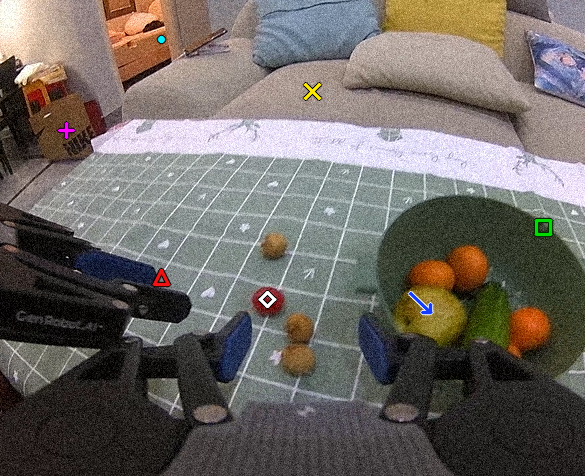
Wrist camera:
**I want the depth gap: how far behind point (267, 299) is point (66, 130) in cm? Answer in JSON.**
{"answer_cm": 122.6}

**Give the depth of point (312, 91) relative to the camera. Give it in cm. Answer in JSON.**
{"answer_cm": 73.0}

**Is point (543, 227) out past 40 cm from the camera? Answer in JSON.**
{"answer": false}

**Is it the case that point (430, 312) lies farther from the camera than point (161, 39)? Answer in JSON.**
{"answer": false}

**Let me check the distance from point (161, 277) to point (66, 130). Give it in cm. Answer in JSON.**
{"answer_cm": 180.6}

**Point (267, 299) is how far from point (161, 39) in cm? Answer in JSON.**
{"answer_cm": 388.3}

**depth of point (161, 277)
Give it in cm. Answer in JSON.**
{"answer_cm": 35.5}

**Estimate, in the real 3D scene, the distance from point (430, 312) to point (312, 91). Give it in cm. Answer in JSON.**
{"answer_cm": 65.3}

